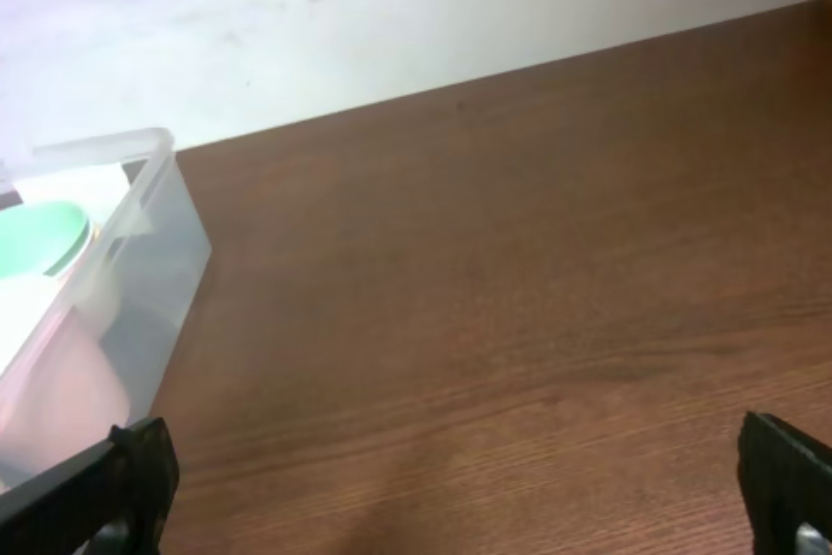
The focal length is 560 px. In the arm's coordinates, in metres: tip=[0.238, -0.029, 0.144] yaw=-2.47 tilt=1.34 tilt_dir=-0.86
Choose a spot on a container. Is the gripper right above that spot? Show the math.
Container: pixel (78, 383)
Spot straight below the gripper: below the image
Offset right in the image ≈ -0.189 m
Offset up in the image ≈ 0.108 m
Image right, in the arm's axes = (cos(yaw), sin(yaw)) = (cos(-2.47), sin(-2.47)) = (-0.783, -0.622)
Image up, in the arm's axes = (-sin(yaw), cos(yaw)) = (0.622, -0.783)
Move = offset right × image right + offset up × image up = -0.189 × (-0.783, -0.622) + 0.108 × (0.622, -0.783) = (0.215, 0.033) m
Target = tip + move = (0.238, -0.029) + (0.215, 0.033) = (0.453, 0.004) m
Distance to move = √(0.215² + 0.033²) = 0.218 m
Lined up (within 0.02 m)? 0.218 ≥ 0.02, so no
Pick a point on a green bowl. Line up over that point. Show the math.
Green bowl: pixel (28, 238)
Spot straight below the gripper: below the image
Offset right in the image ≈ -0.312 m
Offset up in the image ≈ 0.249 m
Image right, in the arm's axes = (cos(yaw), sin(yaw)) = (cos(-2.47), sin(-2.47)) = (-0.783, -0.622)
Image up, in the arm's axes = (-sin(yaw), cos(yaw)) = (0.622, -0.783)
Move = offset right × image right + offset up × image up = -0.312 × (-0.783, -0.622) + 0.249 × (0.622, -0.783) = (0.399, -0.001) m
Target = tip + move = (0.238, -0.029) + (0.399, -0.001) = (0.637, -0.030) m
Distance to move = √(0.399² + (-0.001)²) = 0.399 m
Already lined up (within 0.02 m)? 0.399 ≥ 0.02, so no
